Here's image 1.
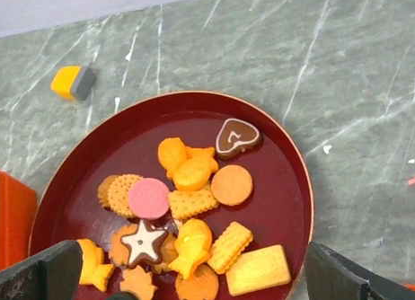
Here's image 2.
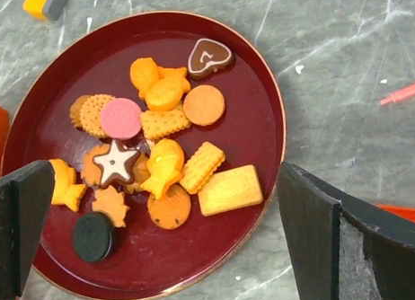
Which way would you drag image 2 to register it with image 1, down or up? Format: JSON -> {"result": "down"}
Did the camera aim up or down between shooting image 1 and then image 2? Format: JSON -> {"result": "down"}
